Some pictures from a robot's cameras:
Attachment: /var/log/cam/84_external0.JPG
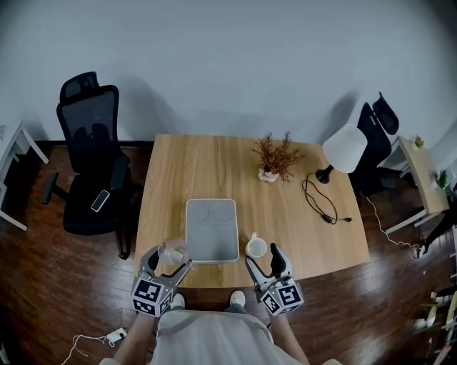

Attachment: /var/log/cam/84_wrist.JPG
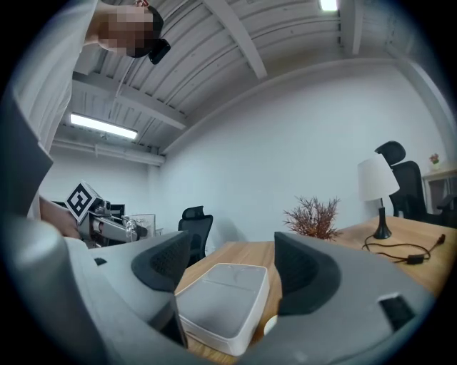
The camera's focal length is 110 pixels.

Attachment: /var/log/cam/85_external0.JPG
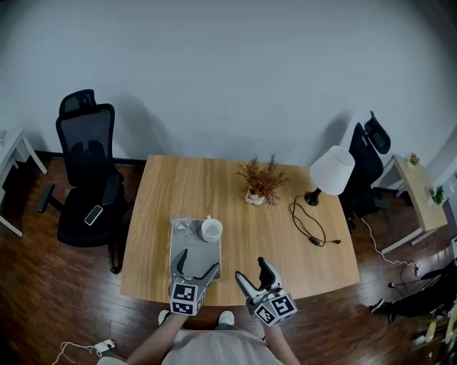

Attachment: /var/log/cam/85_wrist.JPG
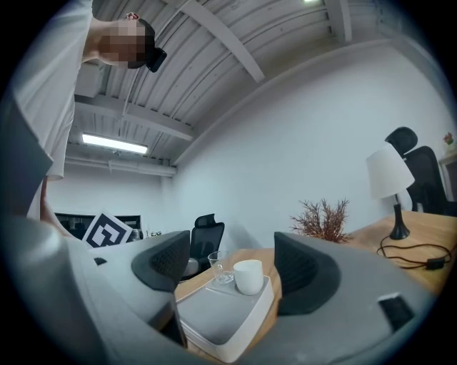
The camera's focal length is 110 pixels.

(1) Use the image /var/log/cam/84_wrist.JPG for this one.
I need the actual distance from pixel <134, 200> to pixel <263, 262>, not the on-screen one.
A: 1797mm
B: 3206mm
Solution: B
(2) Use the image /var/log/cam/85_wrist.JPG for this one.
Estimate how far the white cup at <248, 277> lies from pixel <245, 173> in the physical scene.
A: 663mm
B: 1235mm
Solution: B
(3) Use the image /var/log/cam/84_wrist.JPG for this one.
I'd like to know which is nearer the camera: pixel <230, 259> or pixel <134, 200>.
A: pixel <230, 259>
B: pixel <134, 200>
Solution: A
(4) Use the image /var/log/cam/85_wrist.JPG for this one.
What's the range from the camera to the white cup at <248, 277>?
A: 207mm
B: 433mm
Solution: A
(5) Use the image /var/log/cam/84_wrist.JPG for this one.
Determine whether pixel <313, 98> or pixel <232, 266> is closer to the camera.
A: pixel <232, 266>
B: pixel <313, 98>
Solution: A
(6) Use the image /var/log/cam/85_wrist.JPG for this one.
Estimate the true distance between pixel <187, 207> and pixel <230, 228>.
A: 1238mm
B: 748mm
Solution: A
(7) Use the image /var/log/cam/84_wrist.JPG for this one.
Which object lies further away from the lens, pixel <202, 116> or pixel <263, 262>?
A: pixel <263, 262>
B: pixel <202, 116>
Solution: B
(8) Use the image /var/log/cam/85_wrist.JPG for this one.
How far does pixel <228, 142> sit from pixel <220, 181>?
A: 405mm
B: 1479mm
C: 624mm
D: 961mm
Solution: C
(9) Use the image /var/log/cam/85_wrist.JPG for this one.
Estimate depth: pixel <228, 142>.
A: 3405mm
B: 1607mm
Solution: B
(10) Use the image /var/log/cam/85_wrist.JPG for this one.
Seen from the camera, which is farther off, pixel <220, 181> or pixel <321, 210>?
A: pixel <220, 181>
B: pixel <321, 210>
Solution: A
